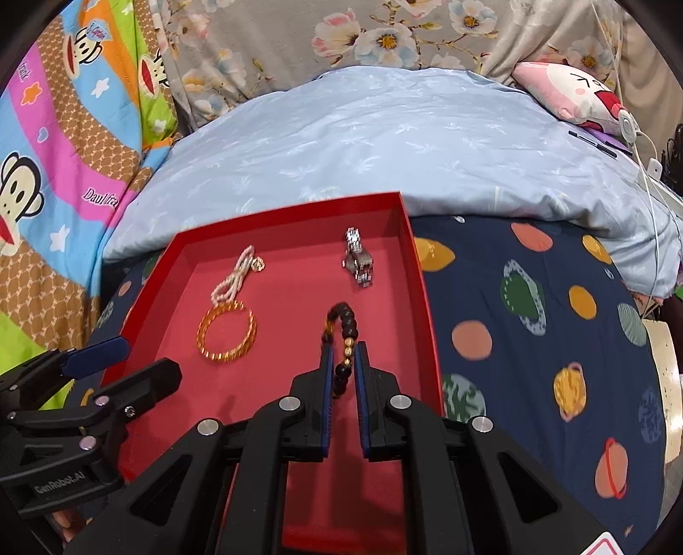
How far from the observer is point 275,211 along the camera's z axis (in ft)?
0.754

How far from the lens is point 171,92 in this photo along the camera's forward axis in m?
0.595

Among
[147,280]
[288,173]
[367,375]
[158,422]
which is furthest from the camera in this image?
[288,173]

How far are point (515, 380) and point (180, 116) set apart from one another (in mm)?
1132

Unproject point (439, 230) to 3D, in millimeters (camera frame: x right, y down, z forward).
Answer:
(90, -54, 234)

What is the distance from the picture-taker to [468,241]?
0.220m

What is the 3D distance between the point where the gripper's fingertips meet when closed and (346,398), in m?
0.044

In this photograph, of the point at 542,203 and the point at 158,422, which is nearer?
the point at 158,422

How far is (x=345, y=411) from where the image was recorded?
0.497ft

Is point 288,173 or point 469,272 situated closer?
point 469,272

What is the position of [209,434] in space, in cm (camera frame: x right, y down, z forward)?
(-3.8, 4.2, 6.0)

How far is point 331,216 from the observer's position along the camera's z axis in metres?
0.228

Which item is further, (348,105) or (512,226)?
(348,105)

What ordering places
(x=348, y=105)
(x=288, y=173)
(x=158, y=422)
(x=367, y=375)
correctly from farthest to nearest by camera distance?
(x=348, y=105)
(x=288, y=173)
(x=158, y=422)
(x=367, y=375)

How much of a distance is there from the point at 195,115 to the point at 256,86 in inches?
10.82

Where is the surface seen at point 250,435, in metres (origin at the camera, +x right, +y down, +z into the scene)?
(-0.026, 0.042, 0.063)

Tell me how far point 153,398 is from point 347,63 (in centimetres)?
103.8

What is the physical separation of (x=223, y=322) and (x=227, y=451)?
17.1 centimetres

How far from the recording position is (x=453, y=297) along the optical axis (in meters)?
0.190

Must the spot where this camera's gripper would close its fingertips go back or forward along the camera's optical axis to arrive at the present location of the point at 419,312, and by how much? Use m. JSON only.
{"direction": "forward", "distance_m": 0.032}

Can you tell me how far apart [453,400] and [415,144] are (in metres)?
0.318

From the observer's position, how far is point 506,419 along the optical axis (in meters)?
0.125

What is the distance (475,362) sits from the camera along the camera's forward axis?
0.155 meters

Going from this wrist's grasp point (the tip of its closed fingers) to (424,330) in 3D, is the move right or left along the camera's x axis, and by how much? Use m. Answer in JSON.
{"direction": "right", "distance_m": 0.045}

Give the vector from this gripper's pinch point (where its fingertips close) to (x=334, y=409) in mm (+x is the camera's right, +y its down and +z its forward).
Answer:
(-6, 39, 24)

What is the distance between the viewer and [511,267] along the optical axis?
195 millimetres

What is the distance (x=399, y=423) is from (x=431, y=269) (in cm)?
15.8
